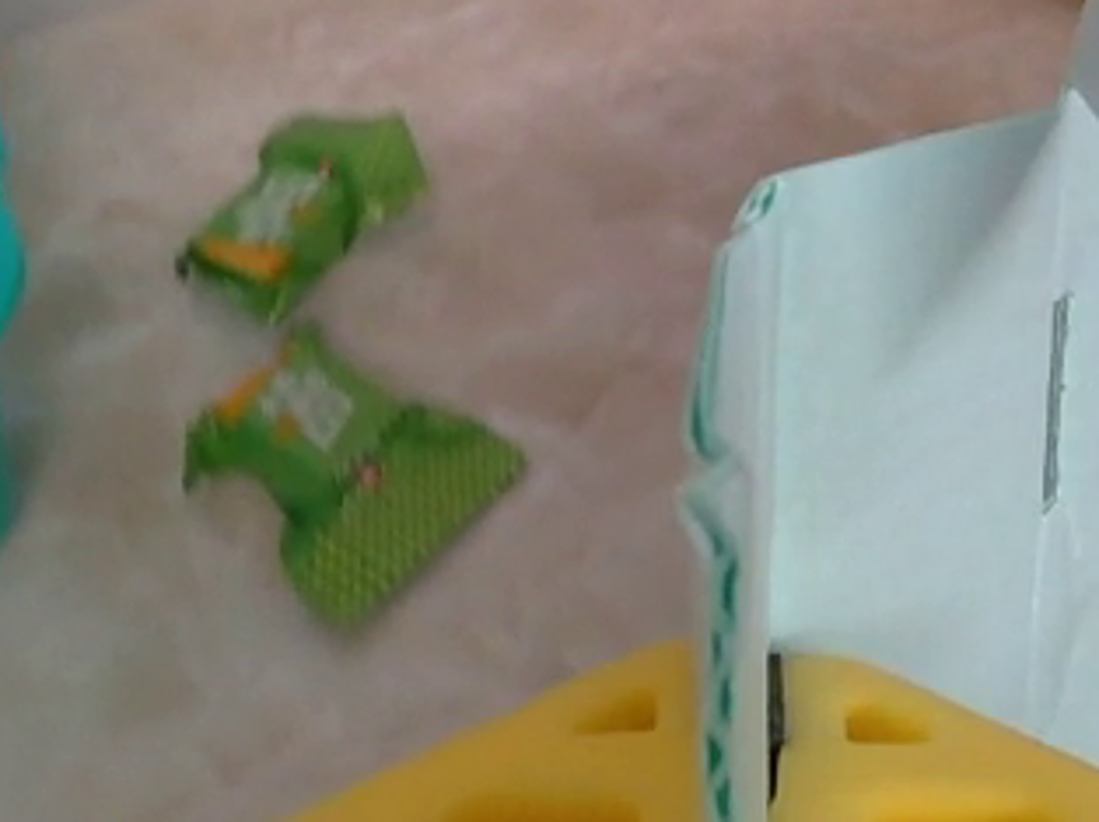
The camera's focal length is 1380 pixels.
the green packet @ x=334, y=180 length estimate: 7.7cm
